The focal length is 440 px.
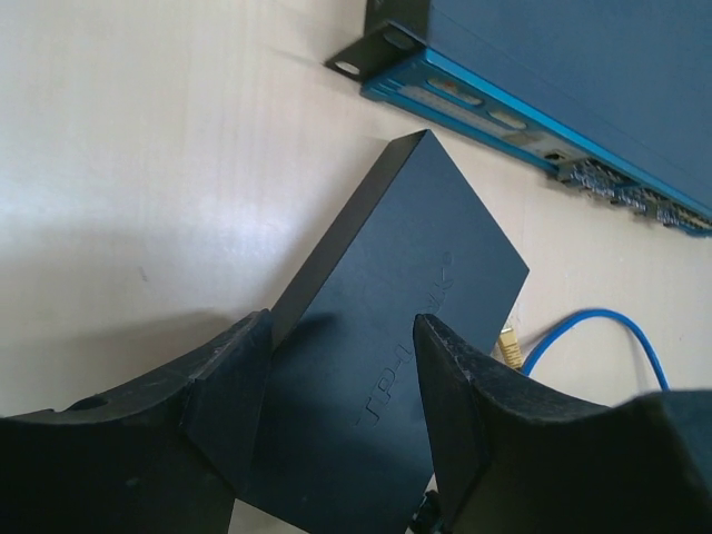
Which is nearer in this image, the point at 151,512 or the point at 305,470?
the point at 151,512

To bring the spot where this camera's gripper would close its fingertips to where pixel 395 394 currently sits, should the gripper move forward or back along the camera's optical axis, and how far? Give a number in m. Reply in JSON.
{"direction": "forward", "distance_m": 0.024}

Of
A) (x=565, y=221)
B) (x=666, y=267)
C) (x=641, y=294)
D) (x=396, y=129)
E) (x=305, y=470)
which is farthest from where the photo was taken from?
(x=666, y=267)

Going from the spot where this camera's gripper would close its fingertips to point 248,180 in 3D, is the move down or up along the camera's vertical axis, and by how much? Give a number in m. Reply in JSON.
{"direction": "up", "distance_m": 0.051}

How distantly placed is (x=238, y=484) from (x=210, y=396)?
0.115ft

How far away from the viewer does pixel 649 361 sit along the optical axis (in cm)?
38.3

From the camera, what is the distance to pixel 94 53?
0.436 ft

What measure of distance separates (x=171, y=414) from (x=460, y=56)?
160 mm

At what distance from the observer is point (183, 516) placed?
0.08m

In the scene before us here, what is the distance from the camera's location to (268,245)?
6.65 inches

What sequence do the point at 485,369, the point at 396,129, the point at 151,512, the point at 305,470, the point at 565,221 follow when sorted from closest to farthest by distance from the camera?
the point at 151,512 → the point at 485,369 → the point at 305,470 → the point at 396,129 → the point at 565,221

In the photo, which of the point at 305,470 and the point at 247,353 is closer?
the point at 247,353

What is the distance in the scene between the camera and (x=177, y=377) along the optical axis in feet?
0.29

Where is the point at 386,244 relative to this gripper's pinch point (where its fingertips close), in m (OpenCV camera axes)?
(0.017, -0.027, 0.020)

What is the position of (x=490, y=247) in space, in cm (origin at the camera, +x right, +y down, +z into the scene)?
(6.2, -1.2, 20.6)

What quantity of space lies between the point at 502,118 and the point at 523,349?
0.14m

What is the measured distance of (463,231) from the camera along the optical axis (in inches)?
7.65

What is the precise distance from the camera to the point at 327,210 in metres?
0.18

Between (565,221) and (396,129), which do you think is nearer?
(396,129)

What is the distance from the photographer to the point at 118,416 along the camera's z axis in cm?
6.2

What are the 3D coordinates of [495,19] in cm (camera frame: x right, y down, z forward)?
(5.7, -10.6, 18.0)

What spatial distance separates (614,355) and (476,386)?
322 millimetres

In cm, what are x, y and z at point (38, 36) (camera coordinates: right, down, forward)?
(-9.3, -6.9, 12.5)

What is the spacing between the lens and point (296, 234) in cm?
17.6

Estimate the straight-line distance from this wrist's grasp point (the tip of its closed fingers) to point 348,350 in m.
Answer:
0.02

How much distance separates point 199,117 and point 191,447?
0.12 m

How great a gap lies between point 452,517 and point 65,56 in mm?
164
